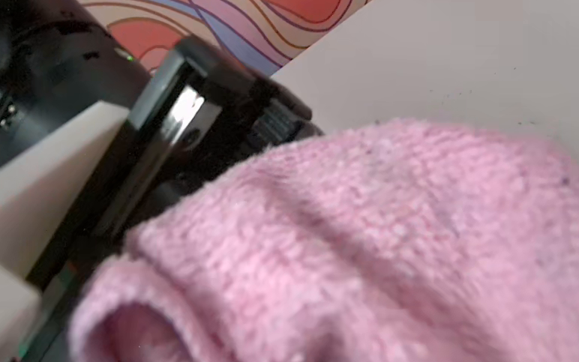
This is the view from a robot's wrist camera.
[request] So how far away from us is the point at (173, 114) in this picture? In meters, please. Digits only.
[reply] 0.122
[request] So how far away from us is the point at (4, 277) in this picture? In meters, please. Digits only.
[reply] 0.069
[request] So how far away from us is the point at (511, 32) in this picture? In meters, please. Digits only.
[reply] 0.537
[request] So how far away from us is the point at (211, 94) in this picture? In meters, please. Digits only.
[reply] 0.123
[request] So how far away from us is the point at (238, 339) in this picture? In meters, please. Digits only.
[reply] 0.077
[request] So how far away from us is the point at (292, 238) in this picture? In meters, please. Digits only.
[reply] 0.078
